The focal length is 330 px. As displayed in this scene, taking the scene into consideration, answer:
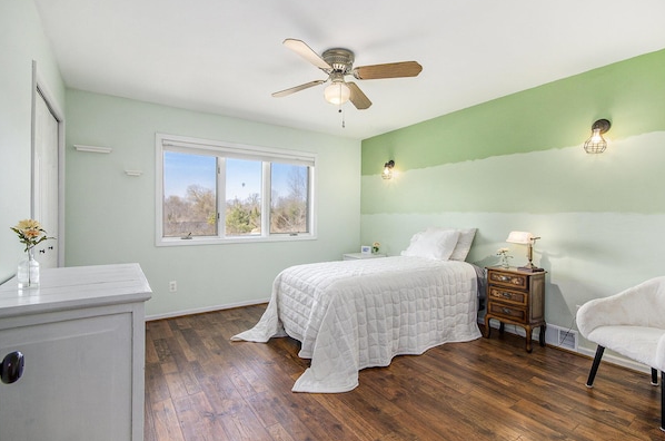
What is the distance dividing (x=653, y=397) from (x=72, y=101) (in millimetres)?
5450

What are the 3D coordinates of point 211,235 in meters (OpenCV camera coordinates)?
(-1.54, 0.19, 4.16)

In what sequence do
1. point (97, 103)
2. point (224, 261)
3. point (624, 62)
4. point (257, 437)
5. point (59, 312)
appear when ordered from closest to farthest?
point (59, 312), point (257, 437), point (624, 62), point (97, 103), point (224, 261)

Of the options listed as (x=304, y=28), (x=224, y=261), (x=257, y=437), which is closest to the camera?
(x=257, y=437)

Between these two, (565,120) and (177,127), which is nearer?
(565,120)

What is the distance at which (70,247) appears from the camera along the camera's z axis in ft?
10.8

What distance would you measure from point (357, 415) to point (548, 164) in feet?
9.30

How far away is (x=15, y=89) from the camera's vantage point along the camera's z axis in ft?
5.38

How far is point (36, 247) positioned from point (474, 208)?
13.3 feet

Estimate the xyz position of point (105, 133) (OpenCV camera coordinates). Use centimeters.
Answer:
(-241, -93, 343)

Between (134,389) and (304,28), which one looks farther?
(304,28)

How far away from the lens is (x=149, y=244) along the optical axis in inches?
145

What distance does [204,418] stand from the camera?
1.98 meters

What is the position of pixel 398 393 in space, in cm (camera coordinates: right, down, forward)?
(45, 119, 227)

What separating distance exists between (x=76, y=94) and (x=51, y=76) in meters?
0.87

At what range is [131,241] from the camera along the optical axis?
3.59m

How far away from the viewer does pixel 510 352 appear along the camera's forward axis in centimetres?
298

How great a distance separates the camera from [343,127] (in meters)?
4.56

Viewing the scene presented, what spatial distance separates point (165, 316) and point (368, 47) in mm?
3527

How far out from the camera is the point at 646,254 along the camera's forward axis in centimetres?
261

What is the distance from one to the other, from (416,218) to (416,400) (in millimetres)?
2666

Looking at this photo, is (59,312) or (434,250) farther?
(434,250)

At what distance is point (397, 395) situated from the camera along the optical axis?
88.1 inches
